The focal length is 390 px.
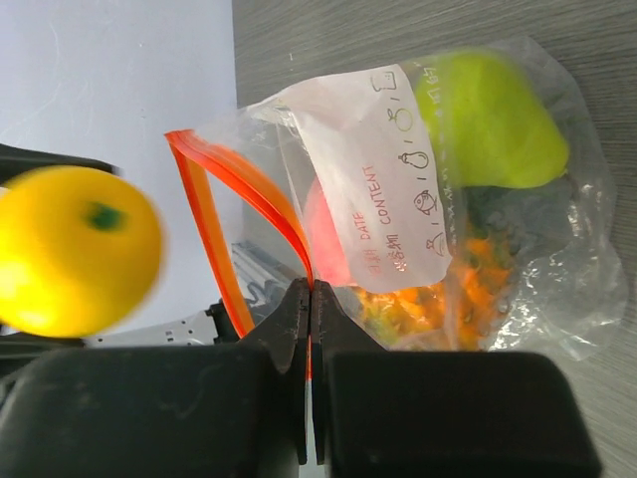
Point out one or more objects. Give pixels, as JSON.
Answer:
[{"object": "zipper", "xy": [214, 164]}]

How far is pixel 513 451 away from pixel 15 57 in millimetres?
862

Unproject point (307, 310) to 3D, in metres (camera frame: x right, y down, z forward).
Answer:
(-0.004, 0.021, 0.113)

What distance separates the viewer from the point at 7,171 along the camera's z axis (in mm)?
182

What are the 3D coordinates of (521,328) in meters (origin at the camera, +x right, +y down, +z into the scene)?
(0.151, 0.067, 0.290)

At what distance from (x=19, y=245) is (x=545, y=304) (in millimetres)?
307

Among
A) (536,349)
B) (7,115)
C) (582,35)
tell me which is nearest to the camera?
(582,35)

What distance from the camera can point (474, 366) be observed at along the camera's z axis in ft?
0.113

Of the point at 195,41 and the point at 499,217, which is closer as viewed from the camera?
the point at 499,217

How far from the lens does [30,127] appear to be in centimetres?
67.4

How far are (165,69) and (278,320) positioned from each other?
79.3 cm

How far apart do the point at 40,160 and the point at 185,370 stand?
0.650 feet

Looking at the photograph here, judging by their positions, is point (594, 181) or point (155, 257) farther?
point (594, 181)

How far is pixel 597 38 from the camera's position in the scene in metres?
0.234

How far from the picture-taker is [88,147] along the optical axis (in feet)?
2.373

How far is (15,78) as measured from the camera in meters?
0.647

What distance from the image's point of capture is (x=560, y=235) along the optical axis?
26.5 centimetres

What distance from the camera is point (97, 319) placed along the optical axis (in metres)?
0.159
